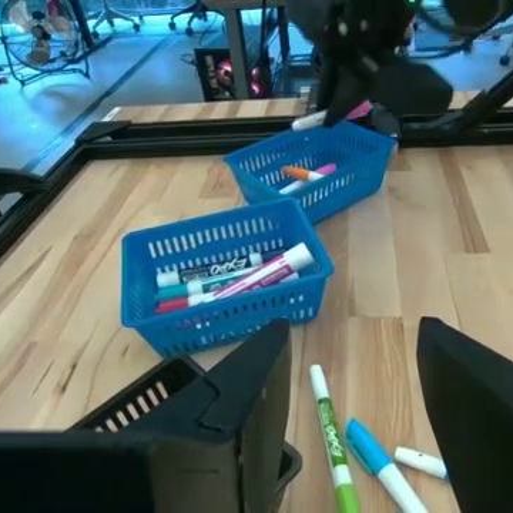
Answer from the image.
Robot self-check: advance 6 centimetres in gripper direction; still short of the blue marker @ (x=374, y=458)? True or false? true
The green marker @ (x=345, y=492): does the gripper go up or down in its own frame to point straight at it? down
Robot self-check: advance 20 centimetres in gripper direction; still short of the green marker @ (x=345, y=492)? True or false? false
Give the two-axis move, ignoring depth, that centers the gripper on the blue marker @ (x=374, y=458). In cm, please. 2.5 centimetres right / 14.9 centimetres down
